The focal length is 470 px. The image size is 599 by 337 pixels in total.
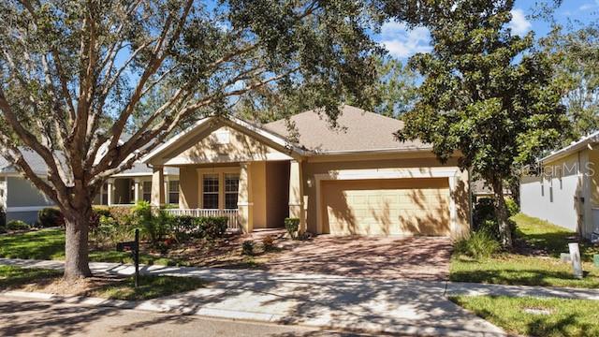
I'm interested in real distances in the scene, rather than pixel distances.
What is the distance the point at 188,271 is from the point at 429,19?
9676mm

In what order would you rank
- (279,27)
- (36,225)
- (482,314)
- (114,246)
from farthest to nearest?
(36,225) → (114,246) → (279,27) → (482,314)

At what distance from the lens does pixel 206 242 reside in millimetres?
17203

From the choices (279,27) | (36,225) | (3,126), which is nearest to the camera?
(279,27)

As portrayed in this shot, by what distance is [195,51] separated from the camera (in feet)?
35.6

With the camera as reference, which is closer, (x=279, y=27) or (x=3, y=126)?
(x=279, y=27)

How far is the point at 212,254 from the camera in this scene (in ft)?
49.8

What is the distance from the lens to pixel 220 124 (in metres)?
19.9

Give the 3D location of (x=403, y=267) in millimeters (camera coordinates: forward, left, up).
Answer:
(12531, -2764, -2616)

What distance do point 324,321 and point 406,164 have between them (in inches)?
431

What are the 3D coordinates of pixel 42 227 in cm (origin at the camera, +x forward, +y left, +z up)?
(2475, 1344, -311)

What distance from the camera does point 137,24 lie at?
37.5 feet

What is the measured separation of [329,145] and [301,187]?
215 centimetres

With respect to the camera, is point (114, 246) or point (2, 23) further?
point (114, 246)

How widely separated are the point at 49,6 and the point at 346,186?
12790 millimetres

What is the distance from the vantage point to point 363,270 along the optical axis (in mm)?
12258

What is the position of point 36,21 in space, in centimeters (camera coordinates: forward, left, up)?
(873, 486, 272)

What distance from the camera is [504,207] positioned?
575 inches

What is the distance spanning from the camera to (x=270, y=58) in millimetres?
10383

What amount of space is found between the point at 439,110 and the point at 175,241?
403 inches

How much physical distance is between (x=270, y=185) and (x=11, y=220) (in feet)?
48.0

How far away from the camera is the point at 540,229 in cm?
2166

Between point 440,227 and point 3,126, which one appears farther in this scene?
point 440,227
